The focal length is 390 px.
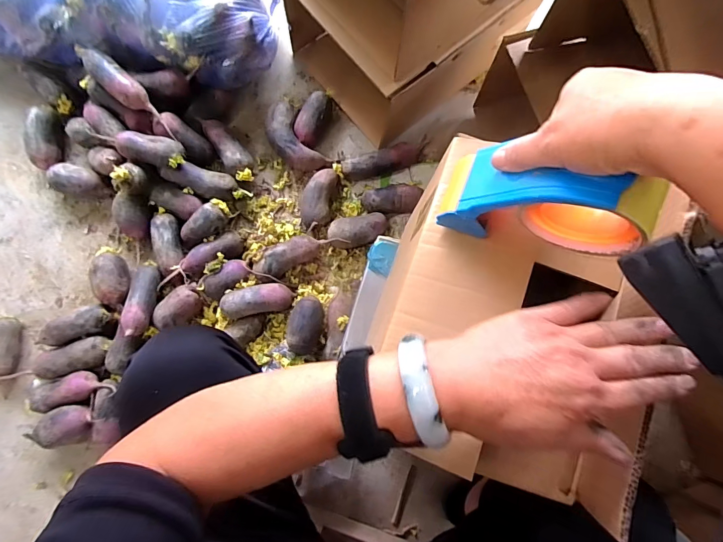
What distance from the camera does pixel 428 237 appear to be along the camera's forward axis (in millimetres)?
365

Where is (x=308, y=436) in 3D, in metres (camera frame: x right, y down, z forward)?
(-0.032, 0.099, 0.231)

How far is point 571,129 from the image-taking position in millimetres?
218

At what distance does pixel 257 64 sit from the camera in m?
0.787

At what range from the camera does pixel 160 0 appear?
68.4cm

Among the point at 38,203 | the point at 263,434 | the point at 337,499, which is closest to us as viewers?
the point at 263,434

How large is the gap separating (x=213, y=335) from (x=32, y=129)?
0.746 meters

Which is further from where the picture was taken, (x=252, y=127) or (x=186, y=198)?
(x=252, y=127)

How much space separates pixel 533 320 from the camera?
10.28 inches

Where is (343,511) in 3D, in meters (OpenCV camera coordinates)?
(-0.033, 0.438, 0.705)

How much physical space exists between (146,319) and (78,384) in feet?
0.550

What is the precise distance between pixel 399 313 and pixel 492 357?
12.1 centimetres

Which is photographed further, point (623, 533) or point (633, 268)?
point (623, 533)

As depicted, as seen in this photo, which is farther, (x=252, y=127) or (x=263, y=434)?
(x=252, y=127)

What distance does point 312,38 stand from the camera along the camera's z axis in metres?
0.866

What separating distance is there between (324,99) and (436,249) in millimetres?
588

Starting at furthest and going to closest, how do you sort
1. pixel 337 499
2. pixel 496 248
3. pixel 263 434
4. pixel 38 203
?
pixel 38 203 > pixel 337 499 > pixel 496 248 > pixel 263 434

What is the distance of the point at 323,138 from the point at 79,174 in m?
0.500

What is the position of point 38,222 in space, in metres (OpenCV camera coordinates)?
(-0.697, -0.106, 0.836)

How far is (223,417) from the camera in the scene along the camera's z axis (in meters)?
0.234

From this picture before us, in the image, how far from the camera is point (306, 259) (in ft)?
2.482

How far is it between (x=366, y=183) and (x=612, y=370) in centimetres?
65.4

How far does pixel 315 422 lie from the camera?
0.232 metres
